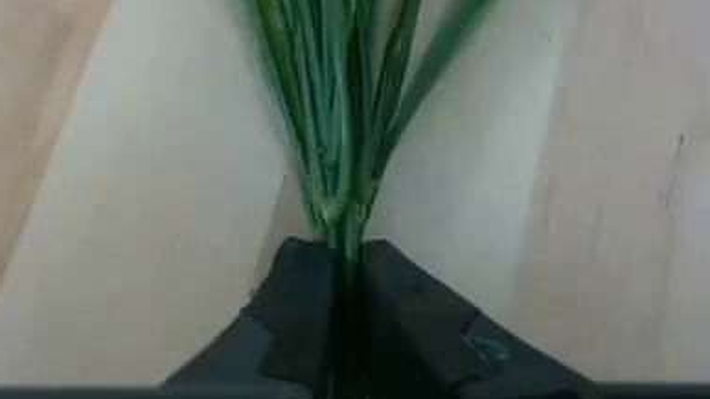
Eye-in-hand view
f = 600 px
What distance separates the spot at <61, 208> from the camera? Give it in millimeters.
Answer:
105 mm
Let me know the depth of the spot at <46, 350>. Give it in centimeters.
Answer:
10 cm
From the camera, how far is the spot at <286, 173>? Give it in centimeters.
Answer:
11 cm
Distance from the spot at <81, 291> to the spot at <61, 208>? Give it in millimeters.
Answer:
16 mm
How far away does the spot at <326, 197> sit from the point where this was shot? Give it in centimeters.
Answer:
11 cm
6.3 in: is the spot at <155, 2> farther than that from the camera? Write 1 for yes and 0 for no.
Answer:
0
